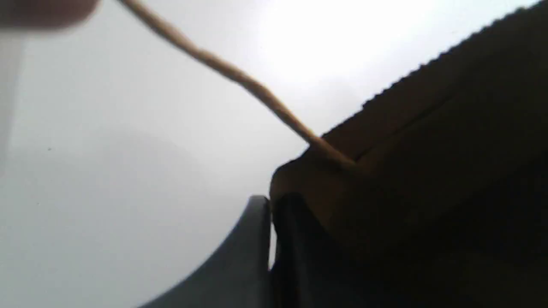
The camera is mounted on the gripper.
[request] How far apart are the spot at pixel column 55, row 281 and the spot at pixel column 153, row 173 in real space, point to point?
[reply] 8.8 centimetres.
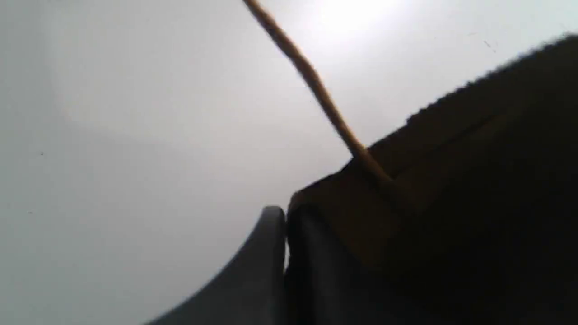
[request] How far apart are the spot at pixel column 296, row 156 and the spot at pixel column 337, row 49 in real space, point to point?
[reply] 11.4 centimetres.
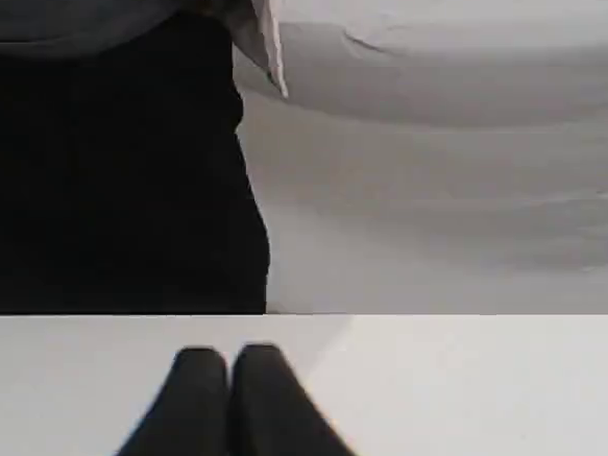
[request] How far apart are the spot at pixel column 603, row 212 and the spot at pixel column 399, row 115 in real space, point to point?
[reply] 32.4 centimetres.
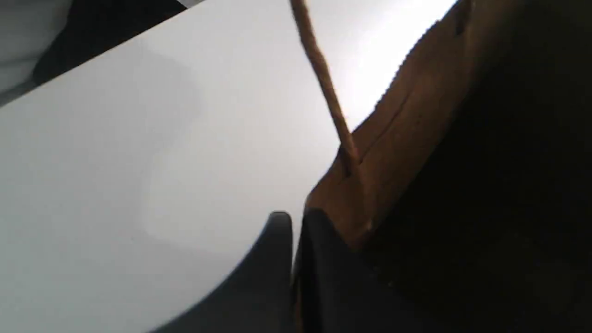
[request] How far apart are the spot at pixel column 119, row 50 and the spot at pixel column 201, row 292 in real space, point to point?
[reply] 24.8 centimetres.
